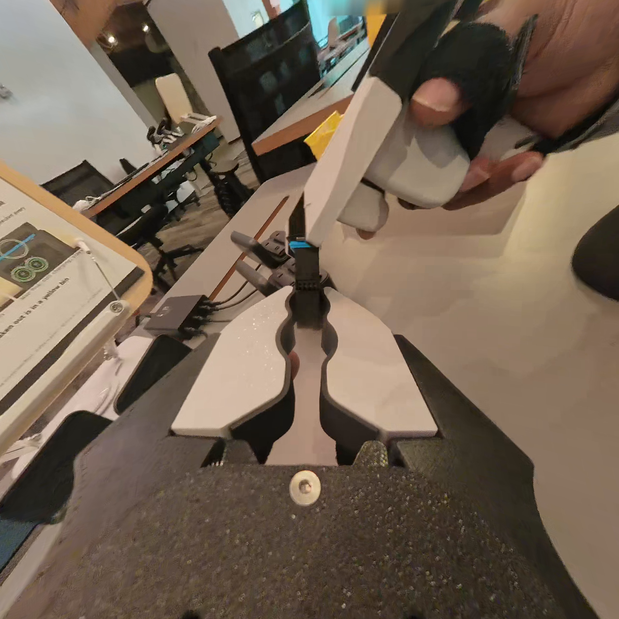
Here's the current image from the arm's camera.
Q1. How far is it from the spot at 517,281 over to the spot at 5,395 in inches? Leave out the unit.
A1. 18

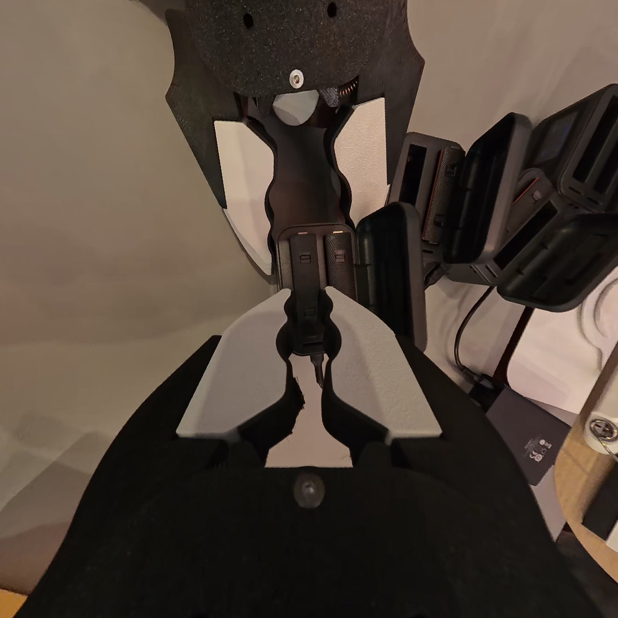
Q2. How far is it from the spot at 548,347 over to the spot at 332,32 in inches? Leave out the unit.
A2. 12

